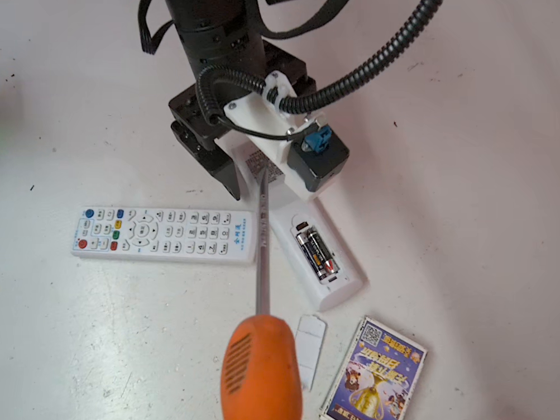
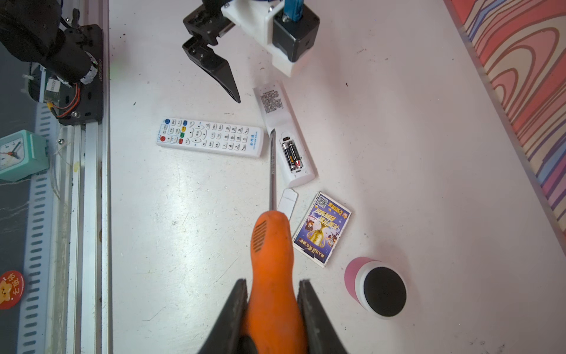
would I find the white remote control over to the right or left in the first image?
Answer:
Left.
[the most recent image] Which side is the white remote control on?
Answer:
Left.
